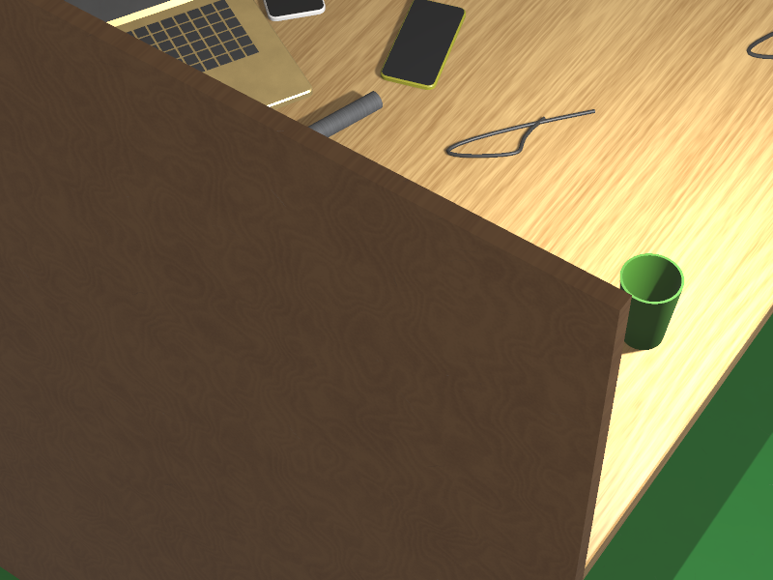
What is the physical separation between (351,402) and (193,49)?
688 millimetres

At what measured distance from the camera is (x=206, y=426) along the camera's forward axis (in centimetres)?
216.8

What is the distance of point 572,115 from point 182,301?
24.64 inches

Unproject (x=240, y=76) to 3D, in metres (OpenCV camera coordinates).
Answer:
(-0.188, -0.274, 2.381)

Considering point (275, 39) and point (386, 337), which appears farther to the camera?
point (275, 39)

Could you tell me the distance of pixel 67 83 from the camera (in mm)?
1823

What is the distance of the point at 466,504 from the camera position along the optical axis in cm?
191.8

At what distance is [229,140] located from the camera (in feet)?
5.63

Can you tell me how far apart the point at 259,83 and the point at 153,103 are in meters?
0.63

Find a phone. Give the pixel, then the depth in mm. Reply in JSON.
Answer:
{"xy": [423, 43], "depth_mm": 2424}

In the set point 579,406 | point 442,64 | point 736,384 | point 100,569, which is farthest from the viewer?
point 736,384

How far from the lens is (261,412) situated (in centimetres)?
205.7

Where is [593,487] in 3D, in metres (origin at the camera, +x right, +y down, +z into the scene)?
(0.197, 0.188, 1.763)

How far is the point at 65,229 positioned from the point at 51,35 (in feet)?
1.04

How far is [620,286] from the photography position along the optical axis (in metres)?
2.07

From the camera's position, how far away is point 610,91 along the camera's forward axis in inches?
93.84

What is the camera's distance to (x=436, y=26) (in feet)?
8.02

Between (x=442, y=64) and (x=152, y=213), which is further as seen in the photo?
(x=442, y=64)
